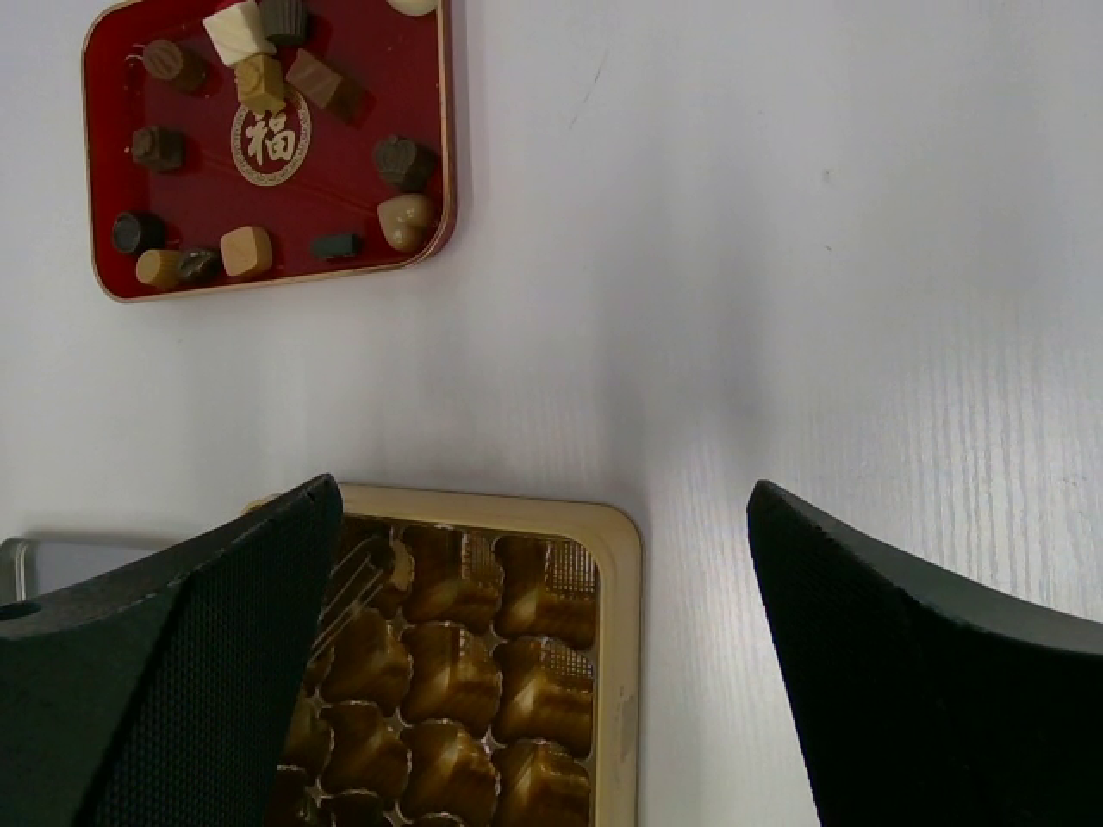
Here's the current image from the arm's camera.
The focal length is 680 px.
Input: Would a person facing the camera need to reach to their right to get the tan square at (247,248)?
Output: yes
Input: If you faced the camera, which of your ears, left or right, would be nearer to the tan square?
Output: right
